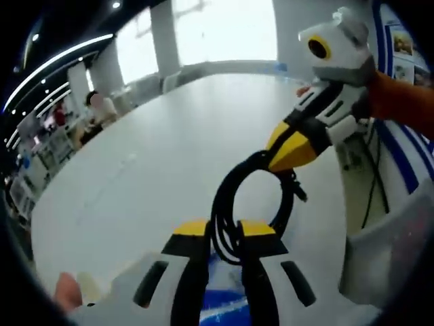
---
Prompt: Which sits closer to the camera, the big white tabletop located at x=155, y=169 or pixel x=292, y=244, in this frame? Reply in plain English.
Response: Weighing the big white tabletop located at x=155, y=169 against pixel x=292, y=244 for camera distance, the nearer is pixel x=292, y=244.

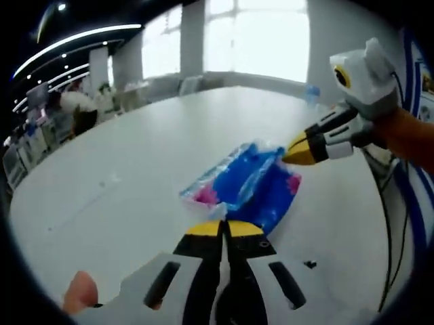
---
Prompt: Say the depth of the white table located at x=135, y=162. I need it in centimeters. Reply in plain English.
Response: In camera coordinates, the white table located at x=135, y=162 has a depth of 30.4 cm.

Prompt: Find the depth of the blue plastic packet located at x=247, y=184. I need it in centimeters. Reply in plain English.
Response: The distance between the camera and the blue plastic packet located at x=247, y=184 comes out to 14.5 cm.

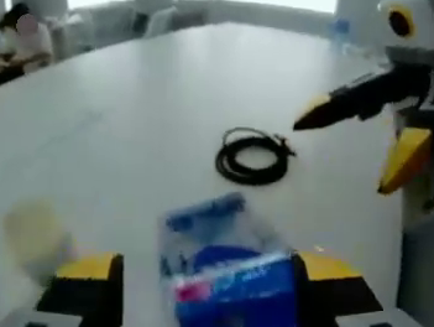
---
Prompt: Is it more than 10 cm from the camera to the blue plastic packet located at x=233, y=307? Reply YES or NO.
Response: YES

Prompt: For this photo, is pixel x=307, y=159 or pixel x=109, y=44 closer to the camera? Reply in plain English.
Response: For pixel x=307, y=159 versus pixel x=109, y=44, closer to the camera is pixel x=307, y=159.

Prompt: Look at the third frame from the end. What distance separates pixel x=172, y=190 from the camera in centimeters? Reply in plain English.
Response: Pixel x=172, y=190 is at a depth of 29.1 cm.

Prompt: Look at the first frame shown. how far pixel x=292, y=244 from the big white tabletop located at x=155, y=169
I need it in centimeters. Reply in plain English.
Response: A straight line from pixel x=292, y=244 to the big white tabletop located at x=155, y=169 would be 34.7 cm long.

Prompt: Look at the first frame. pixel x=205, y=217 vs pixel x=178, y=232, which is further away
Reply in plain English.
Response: Between pixel x=178, y=232 and pixel x=205, y=217, the one that lies farther from the camera is pixel x=205, y=217.

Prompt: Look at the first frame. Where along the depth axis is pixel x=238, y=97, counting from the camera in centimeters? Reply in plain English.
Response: As far as I can tell, pixel x=238, y=97 is 73.3 cm from the camera.

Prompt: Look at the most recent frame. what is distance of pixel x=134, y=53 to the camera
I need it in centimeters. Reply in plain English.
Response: The distance between the camera and pixel x=134, y=53 comes out to 95.5 cm.

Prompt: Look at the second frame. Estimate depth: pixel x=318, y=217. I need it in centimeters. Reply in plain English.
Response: In camera coordinates, pixel x=318, y=217 has a depth of 19.1 cm.

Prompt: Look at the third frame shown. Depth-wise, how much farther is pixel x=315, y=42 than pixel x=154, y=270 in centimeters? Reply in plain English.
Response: Along the optical axis, pixel x=315, y=42 lies beyond pixel x=154, y=270 by 115.9 cm.

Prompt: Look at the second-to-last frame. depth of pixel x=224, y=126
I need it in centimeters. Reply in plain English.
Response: Looking through the camera, pixel x=224, y=126 is about 48.6 cm away.

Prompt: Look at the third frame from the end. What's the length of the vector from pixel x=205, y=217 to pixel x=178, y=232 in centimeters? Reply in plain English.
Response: From pixel x=205, y=217 to pixel x=178, y=232 it is 15.7 cm.

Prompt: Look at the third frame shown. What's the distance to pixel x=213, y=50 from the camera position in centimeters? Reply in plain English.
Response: The range from the camera to pixel x=213, y=50 is 100.5 cm.

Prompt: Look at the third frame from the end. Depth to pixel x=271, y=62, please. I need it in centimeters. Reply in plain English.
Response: The range from the camera to pixel x=271, y=62 is 163.5 cm.

